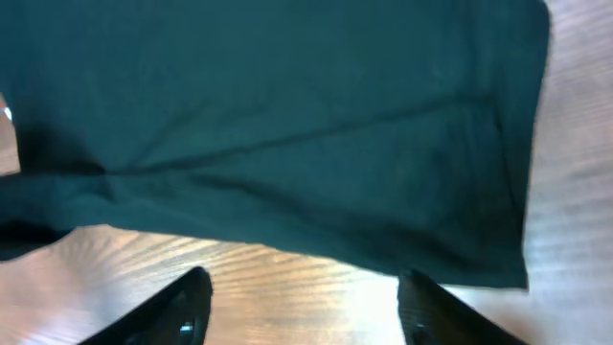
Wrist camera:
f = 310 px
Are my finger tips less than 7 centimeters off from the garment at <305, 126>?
No
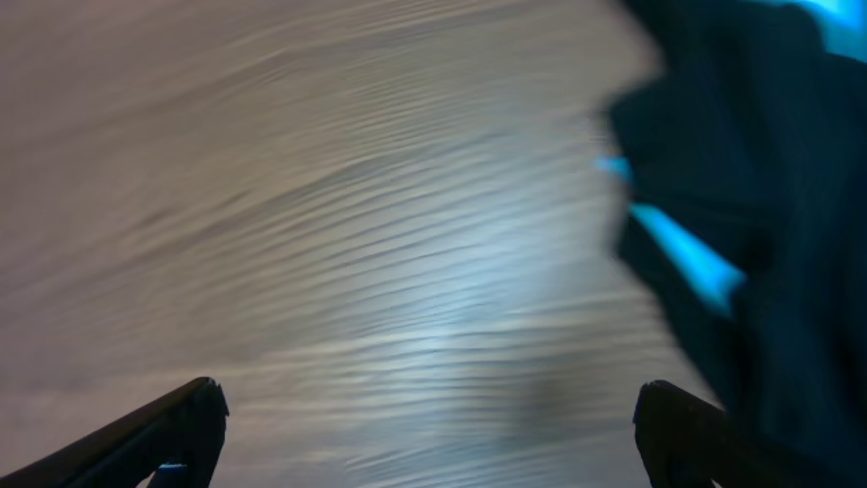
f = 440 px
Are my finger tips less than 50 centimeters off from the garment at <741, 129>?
Yes
